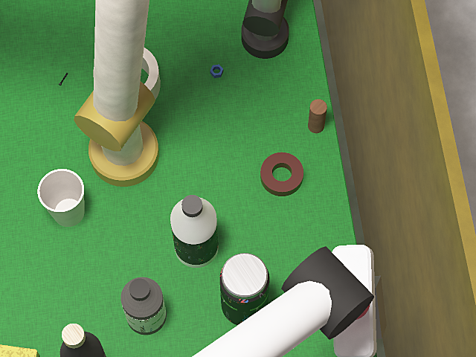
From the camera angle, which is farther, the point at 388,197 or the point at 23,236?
the point at 388,197

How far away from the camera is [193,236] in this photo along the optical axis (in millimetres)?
1843

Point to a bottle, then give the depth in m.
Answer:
(195, 231), 1.838 m

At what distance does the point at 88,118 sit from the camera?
6.006 ft

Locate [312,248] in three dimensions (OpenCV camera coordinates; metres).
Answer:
(0.117, 0.110, 1.980)

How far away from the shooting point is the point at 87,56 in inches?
83.13

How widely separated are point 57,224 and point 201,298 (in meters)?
0.26

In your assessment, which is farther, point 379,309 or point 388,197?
point 388,197

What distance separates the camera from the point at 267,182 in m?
2.00

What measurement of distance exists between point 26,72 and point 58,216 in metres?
0.30

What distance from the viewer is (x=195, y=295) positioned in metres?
1.95

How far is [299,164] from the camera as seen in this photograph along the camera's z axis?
6.606 ft

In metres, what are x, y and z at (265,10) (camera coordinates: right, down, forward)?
(0.043, -0.266, 1.989)

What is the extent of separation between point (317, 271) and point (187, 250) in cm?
42.5

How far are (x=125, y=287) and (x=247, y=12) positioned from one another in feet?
1.61

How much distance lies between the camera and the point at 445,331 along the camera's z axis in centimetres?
190.0

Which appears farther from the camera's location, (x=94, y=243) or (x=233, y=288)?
(x=94, y=243)

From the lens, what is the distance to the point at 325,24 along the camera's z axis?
284.0cm
